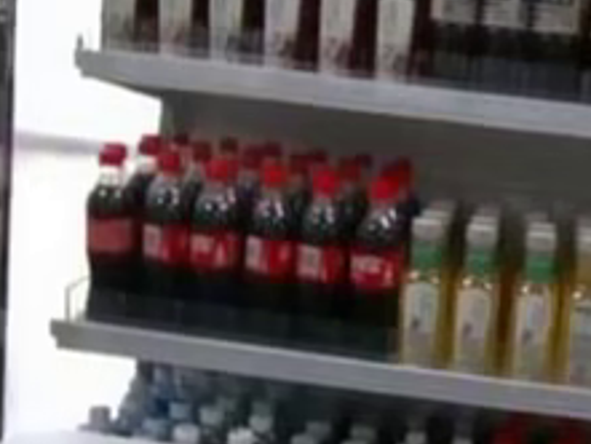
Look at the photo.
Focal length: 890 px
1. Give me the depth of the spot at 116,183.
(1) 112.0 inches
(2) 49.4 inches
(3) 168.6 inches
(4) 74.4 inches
(2) 49.4 inches
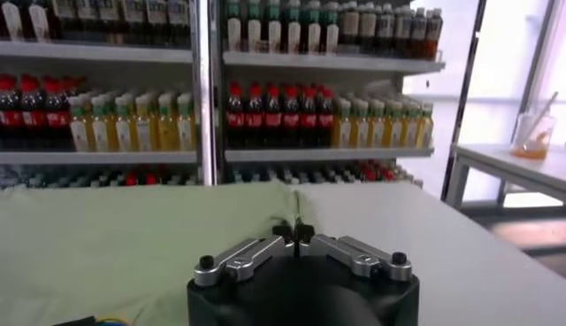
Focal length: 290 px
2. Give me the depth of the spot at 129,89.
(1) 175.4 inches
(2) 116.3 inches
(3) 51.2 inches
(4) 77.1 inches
(3) 51.2 inches
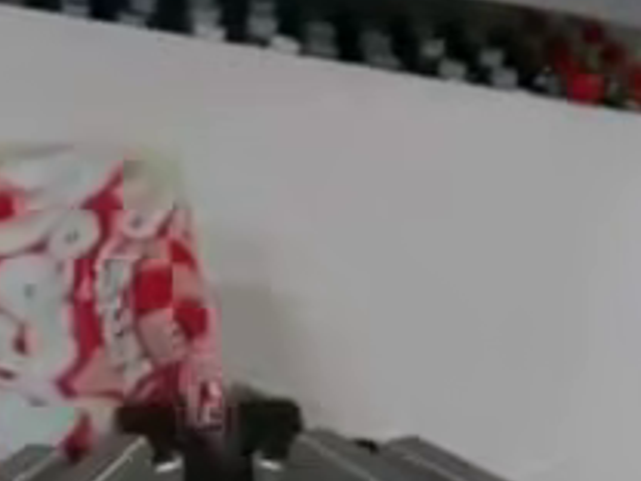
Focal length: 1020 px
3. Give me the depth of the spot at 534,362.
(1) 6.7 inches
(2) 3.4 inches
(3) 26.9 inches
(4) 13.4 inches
(4) 13.4 inches
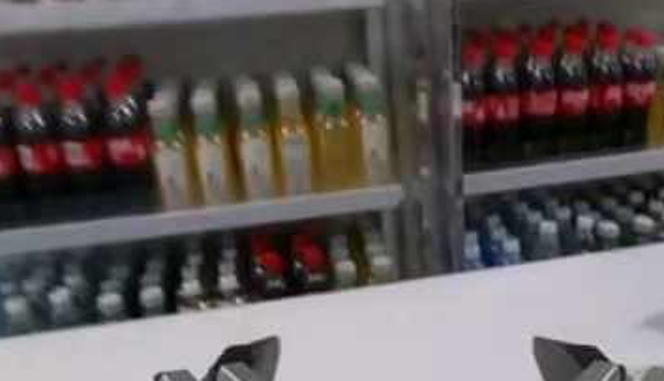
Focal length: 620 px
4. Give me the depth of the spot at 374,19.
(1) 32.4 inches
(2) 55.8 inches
(2) 55.8 inches
